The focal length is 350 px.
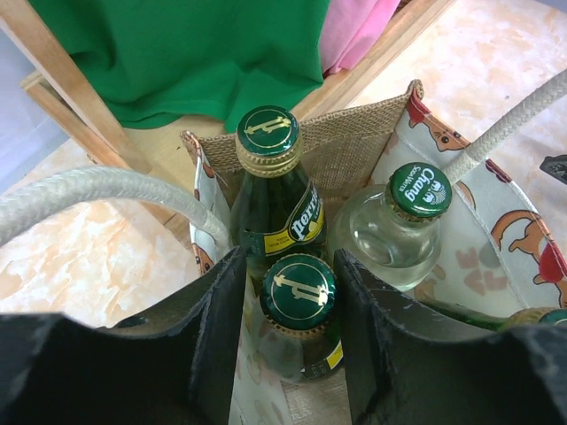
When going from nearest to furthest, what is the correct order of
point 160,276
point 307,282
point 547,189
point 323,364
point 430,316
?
point 430,316 < point 307,282 < point 323,364 < point 160,276 < point 547,189

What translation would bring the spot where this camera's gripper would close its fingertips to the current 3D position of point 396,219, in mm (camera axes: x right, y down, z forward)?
(48, -16, 7)

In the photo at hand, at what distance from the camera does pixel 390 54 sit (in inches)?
14.85

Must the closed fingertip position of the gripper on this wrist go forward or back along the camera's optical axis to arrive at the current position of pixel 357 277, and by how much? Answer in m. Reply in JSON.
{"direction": "back", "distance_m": 0.041}

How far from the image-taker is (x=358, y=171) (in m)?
0.26

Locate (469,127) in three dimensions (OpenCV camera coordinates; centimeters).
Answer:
(19.1, -9.0, 36.3)

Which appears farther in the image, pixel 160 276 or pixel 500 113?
pixel 500 113

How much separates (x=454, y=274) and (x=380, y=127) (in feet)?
0.34

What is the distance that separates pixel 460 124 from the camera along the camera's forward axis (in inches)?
14.35

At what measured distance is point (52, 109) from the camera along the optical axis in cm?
31.5

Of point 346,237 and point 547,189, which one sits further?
point 547,189

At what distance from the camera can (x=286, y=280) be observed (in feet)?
0.37

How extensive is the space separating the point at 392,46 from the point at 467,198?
0.783 ft

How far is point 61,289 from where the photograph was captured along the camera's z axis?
0.986 ft

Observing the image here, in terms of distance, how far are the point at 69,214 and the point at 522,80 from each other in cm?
50.2

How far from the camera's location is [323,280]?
0.11 metres

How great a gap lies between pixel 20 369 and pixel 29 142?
427 millimetres

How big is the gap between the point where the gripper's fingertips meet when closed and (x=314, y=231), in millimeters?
58

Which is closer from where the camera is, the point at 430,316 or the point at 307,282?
the point at 430,316

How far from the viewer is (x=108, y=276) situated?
305 millimetres

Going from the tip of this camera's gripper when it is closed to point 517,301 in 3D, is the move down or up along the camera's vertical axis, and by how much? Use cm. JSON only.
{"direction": "down", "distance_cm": 2.7}

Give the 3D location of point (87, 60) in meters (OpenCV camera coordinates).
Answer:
(-0.185, -0.140, 0.315)

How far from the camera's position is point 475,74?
1.283 feet

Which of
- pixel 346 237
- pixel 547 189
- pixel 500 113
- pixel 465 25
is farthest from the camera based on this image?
pixel 465 25

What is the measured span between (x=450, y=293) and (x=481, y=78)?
287 mm

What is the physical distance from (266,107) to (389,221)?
0.08 metres

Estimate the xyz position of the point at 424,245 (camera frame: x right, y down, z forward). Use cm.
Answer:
(7.0, 1.7, 17.6)
